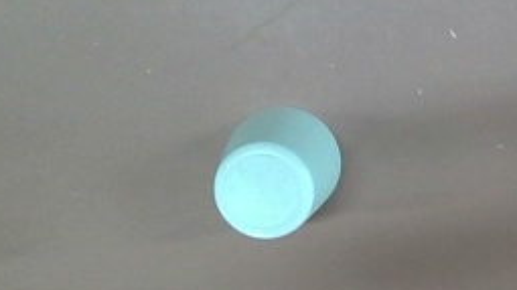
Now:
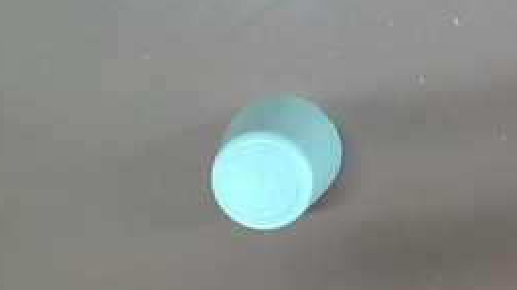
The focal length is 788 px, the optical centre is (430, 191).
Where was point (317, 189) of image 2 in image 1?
[318, 199]
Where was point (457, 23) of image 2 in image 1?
[453, 35]
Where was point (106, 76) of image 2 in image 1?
[109, 89]
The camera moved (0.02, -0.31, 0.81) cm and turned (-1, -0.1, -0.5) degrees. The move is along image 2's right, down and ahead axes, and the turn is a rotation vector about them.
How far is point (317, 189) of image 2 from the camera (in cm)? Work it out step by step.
In image 1: (318, 199)
Lens distortion: small
Corrected for the turn = (318, 199) rotated by (1, 0.1, 0.5) degrees = (319, 184)
Shift in y = 184 − 189 = -5 px, too small to triangulate
Depth ≈ 45.5 cm
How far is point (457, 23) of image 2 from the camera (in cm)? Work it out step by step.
In image 1: (453, 35)
Lens distortion: small
Corrected for the turn = (453, 35) rotated by (1, 0.1, 0.5) degrees = (456, 21)
Shift in y = 21 − 23 = -2 px, too small to triangulate
Depth ≈ 49.4 cm
